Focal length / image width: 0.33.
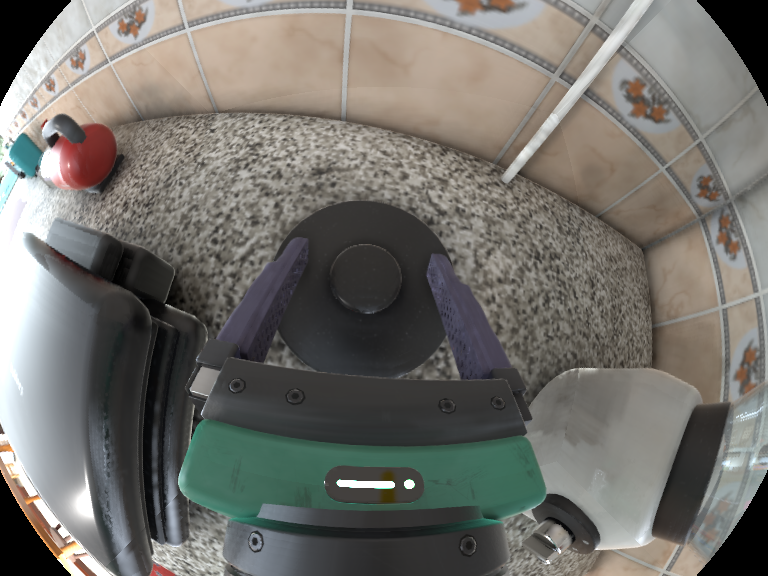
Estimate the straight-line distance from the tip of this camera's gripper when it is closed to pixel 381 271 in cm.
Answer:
1.5

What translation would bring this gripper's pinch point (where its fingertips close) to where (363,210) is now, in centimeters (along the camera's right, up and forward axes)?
(-0.7, 4.3, 3.6)

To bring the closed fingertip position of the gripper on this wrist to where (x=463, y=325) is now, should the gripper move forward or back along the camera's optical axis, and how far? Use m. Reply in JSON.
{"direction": "back", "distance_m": 0.061}

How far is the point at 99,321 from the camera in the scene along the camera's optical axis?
0.218 ft

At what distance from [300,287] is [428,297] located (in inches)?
3.72

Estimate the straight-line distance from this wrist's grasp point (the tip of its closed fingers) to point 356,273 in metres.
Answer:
0.01

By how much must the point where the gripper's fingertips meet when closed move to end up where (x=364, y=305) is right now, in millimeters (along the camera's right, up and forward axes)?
(-3, -32, 2)

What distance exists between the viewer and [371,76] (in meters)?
0.20

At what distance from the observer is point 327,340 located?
171 millimetres

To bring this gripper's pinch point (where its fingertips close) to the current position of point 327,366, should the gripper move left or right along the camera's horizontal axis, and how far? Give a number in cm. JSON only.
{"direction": "left", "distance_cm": 2.9}

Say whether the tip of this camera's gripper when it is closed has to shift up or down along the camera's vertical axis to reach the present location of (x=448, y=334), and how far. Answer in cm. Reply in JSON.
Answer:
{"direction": "down", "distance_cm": 4.3}

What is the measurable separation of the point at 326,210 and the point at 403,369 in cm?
13.7

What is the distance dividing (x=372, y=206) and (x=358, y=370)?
0.13 metres

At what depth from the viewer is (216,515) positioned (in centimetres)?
13.3

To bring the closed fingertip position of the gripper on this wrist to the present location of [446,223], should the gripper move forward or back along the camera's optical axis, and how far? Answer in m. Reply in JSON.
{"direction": "forward", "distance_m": 0.073}

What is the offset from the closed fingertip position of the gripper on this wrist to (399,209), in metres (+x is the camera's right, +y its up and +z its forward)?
(0.023, 0.045, 0.041)

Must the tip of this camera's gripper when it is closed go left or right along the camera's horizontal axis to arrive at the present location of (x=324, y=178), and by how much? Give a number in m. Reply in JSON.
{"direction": "left", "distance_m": 0.050}

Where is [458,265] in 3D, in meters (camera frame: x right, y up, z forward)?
(0.069, 0.021, 0.229)

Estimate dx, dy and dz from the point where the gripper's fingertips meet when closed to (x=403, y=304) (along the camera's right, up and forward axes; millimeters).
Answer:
(24, -33, 18)

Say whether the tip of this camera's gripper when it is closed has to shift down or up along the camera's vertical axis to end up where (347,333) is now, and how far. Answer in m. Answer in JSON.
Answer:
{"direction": "down", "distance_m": 0.052}
